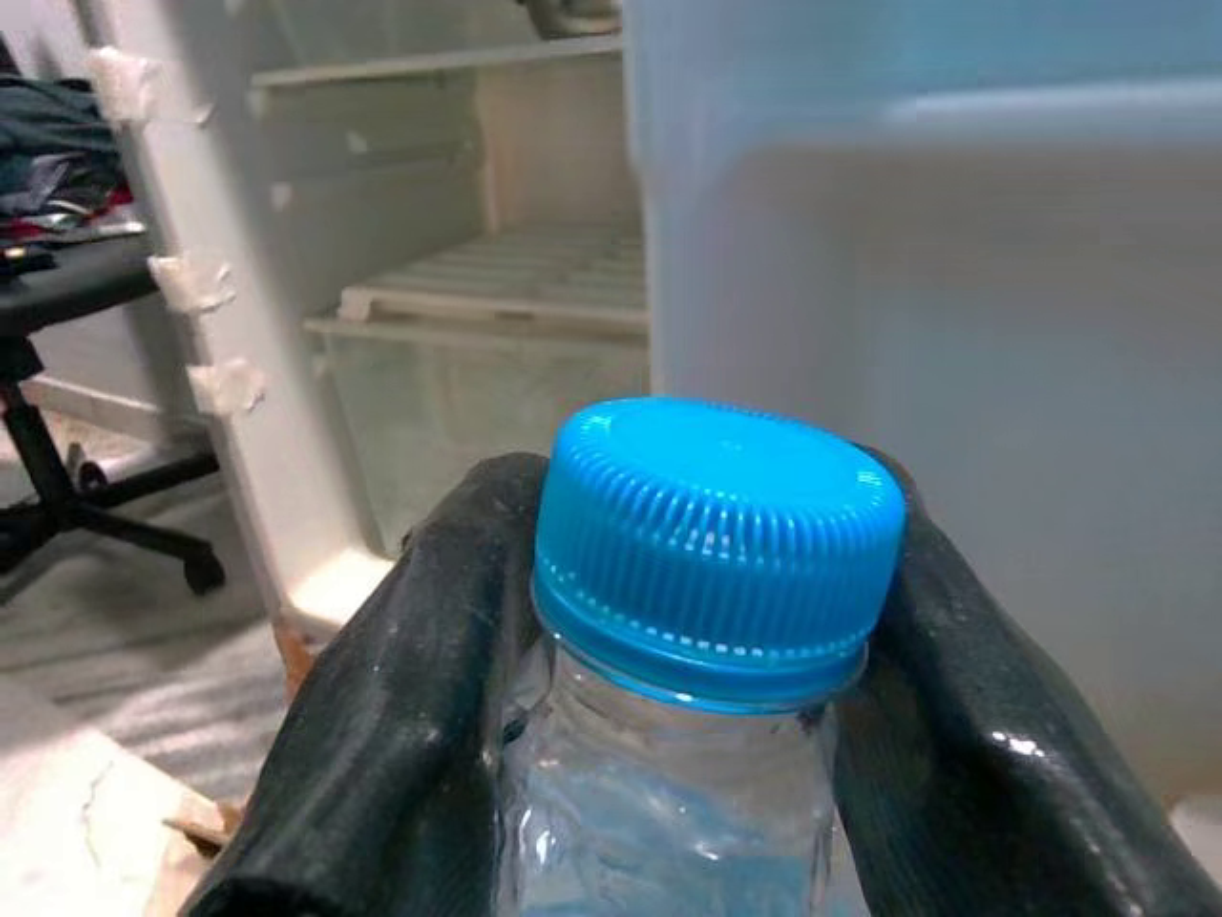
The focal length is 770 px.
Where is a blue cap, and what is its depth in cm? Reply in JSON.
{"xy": [718, 543], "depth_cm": 5.9}
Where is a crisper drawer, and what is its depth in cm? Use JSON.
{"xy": [440, 396], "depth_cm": 58.3}
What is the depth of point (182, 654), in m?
0.983
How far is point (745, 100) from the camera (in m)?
0.191
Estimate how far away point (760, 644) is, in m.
0.060
